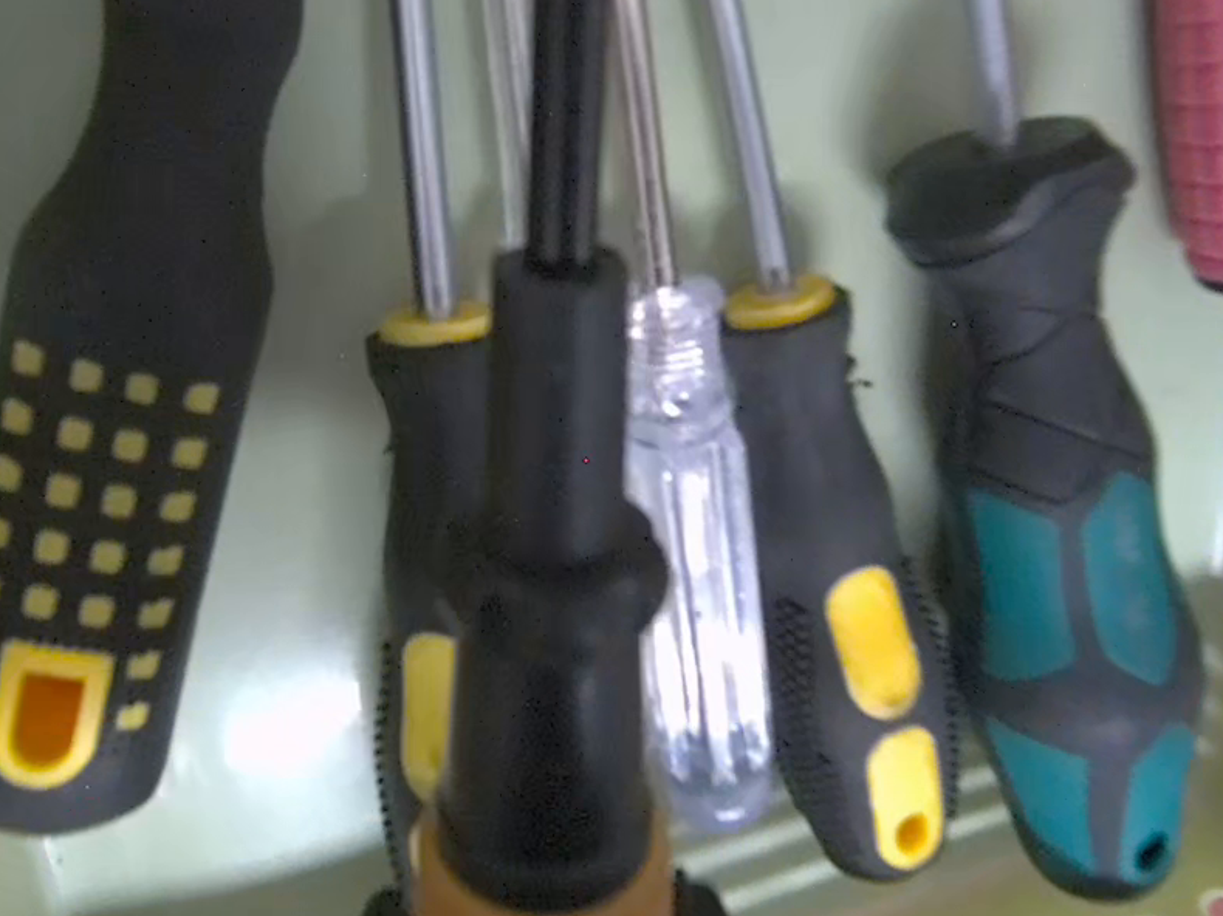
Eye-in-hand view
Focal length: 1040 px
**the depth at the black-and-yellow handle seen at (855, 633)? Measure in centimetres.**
13.5

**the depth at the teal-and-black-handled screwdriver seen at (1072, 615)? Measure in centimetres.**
13.5

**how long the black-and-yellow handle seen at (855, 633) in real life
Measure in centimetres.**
7.9

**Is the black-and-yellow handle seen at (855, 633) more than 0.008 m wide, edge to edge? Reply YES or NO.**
YES

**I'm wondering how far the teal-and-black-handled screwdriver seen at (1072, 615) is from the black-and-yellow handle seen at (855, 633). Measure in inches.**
1.1

